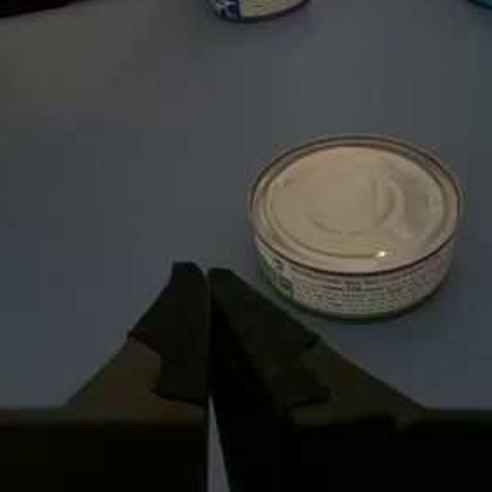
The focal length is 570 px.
Width-wise, the white-labelled tin at (356,196) comes in at 78 mm.
The white-labelled tin at (356,196) lies at roughly 238 mm from the camera.
